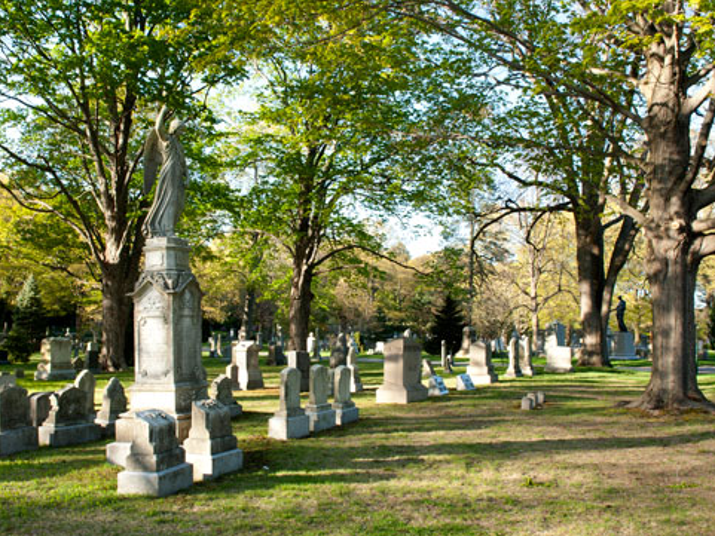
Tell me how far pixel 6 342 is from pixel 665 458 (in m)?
27.4

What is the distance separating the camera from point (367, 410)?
1300cm

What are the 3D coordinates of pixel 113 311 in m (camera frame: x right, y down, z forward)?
(-8.53, 1.51, 22.01)

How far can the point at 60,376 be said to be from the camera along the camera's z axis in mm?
19624

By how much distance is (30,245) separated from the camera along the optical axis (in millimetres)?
23929

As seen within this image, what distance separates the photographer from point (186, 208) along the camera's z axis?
22947 mm

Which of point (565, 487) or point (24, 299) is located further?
point (24, 299)

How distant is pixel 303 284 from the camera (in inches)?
957

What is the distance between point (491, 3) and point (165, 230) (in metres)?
9.76

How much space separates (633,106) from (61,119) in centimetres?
1787

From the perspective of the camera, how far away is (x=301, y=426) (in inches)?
389

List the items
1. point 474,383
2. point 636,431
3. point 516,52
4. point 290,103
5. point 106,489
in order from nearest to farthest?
point 106,489, point 636,431, point 516,52, point 474,383, point 290,103

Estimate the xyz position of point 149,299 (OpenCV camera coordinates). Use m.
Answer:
(-3.38, 0.51, 10.23)

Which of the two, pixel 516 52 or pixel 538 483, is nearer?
pixel 538 483

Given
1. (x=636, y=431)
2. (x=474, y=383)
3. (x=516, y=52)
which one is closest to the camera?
(x=636, y=431)

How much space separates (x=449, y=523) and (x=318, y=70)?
2017 centimetres

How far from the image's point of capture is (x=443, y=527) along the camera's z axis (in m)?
5.55

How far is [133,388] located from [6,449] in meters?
2.10

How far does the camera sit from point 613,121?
54.1 feet

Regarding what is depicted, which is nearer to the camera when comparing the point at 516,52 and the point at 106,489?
the point at 106,489

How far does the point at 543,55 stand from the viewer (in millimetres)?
11780

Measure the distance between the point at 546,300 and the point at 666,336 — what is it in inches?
1121

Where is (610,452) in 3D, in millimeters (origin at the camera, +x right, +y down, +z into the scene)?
(3320, 2429, 8682)
